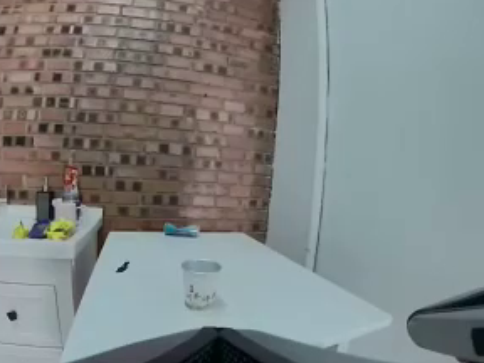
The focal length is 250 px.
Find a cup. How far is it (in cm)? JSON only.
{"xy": [195, 289], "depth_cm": 42.9}
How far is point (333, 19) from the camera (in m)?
0.835
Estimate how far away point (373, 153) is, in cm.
71.0
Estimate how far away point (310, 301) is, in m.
0.511
